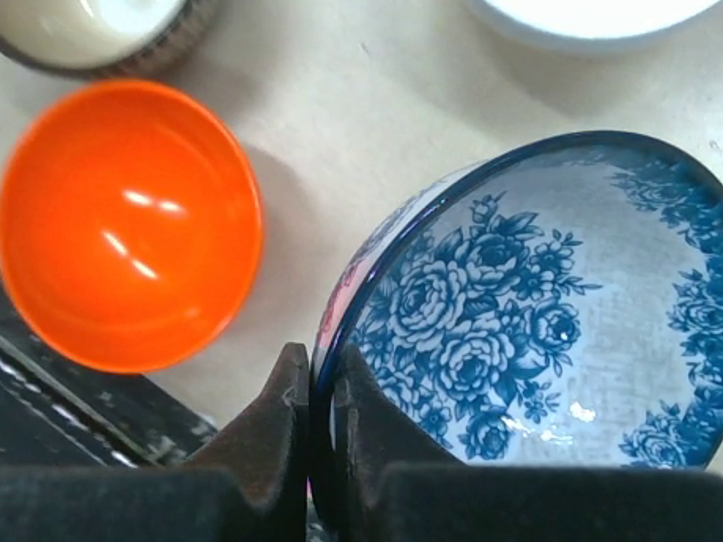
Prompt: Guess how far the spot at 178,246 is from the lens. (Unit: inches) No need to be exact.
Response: Around 10 inches.

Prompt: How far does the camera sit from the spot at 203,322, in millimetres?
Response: Around 242 millimetres.

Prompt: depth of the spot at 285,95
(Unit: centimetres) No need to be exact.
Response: It's 28 centimetres away.

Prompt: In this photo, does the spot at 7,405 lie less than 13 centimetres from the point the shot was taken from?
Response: Nope

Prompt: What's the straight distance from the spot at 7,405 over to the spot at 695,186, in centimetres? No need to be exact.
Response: Approximately 31 centimetres.

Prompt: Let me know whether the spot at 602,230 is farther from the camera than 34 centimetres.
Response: Nope

